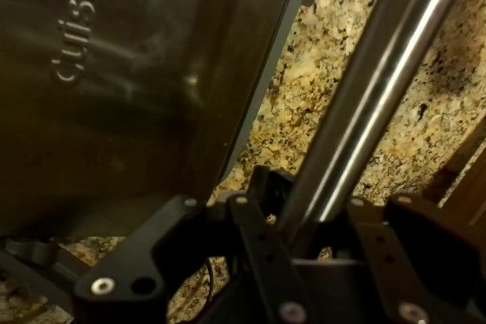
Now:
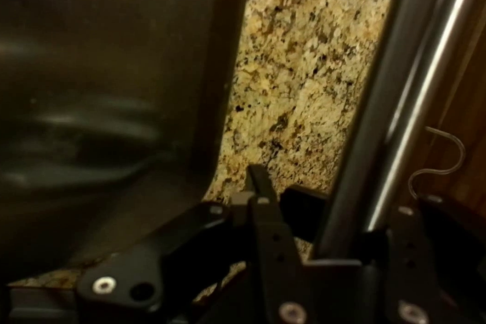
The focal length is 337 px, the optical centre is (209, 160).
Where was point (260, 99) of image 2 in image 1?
hidden
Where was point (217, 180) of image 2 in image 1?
hidden
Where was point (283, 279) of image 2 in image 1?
on the gripper
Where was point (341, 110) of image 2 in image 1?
hidden
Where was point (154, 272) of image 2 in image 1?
on the gripper
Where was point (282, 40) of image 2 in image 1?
[307, 134]
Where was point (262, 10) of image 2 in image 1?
[294, 108]
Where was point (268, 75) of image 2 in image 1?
[288, 157]
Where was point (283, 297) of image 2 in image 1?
on the gripper
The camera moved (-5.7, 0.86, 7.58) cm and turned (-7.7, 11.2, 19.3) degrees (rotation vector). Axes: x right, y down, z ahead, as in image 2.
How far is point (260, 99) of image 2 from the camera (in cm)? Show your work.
In image 1: hidden, so can't triangulate
Depth by eye: about 33.6 cm
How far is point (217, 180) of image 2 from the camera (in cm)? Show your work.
In image 1: hidden, so can't triangulate
Depth by eye: about 35.2 cm
